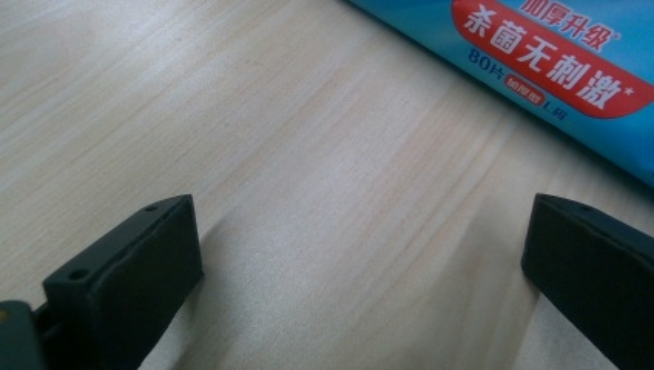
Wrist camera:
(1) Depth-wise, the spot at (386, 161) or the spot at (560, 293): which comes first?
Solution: spot at (560, 293)
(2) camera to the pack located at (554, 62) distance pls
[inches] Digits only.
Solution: 4.0
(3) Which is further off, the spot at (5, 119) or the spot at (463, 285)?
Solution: spot at (5, 119)
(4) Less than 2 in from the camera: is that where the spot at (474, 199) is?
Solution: no
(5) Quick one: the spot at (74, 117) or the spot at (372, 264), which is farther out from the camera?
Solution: spot at (74, 117)
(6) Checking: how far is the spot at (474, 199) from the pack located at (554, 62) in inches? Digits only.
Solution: 1.9
